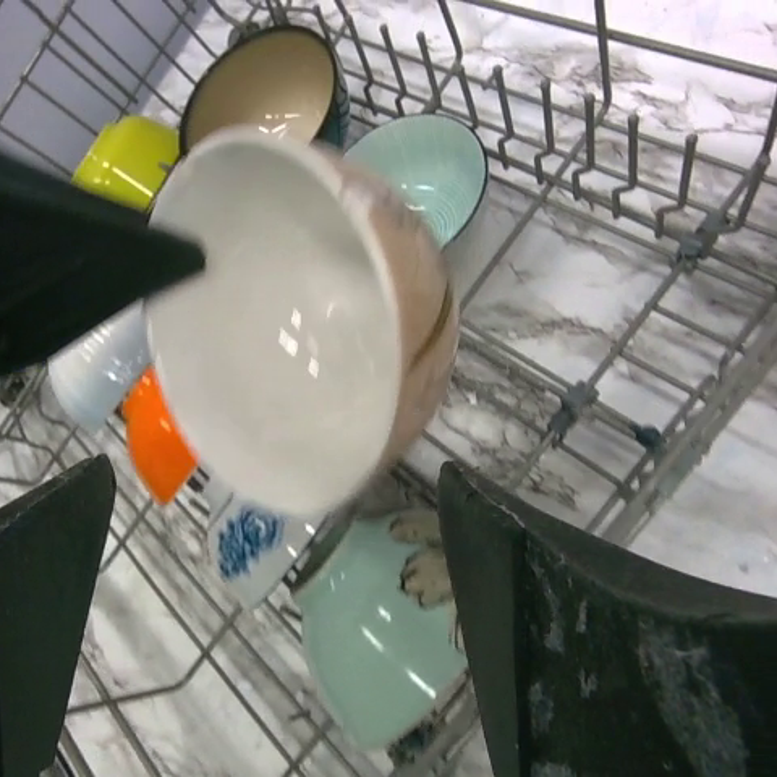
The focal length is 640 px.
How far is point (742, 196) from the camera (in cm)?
36.3
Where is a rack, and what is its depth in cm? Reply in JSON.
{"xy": [688, 211], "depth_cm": 37.4}
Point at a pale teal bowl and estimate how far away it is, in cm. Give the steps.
Pixel: (382, 656)
Edges: (327, 537), (421, 721)
Size in the image = sqrt((421 - 327)**2 + (721 - 537)**2) = 207 px
Physical size ~ 8.4 cm
Depth = focal length * physical size / size in the image = 640 * 8.4 / 207 = 26.0 cm
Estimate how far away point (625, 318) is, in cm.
37.5
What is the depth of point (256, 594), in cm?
31.0
